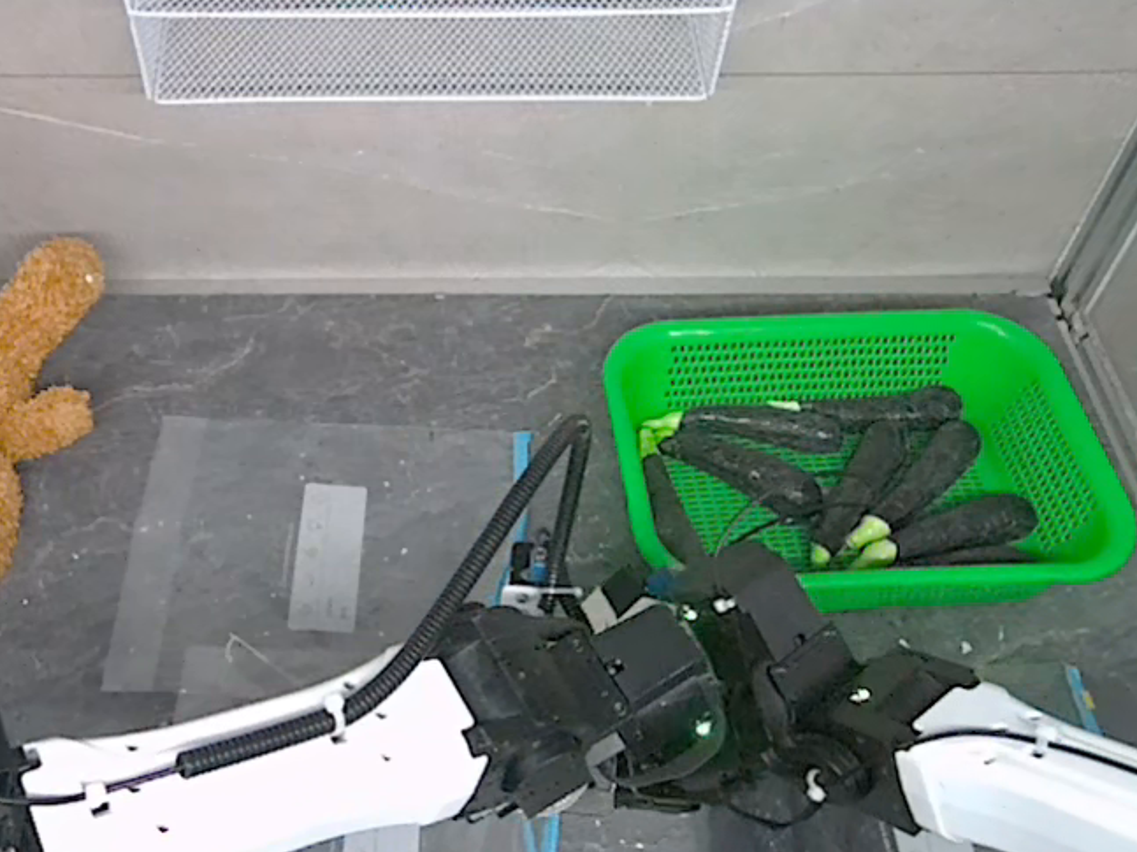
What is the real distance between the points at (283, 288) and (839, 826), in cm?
67.9
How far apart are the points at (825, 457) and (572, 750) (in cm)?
62.5
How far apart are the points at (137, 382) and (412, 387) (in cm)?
25.0
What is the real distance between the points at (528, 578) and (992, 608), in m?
0.491
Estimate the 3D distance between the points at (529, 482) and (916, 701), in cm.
22.1
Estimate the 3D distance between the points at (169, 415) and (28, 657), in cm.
25.2
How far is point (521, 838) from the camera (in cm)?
78.4
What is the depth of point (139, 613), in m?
1.011
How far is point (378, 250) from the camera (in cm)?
123.7
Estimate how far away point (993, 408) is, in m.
1.097
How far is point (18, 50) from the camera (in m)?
1.063
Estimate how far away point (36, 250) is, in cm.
110.8
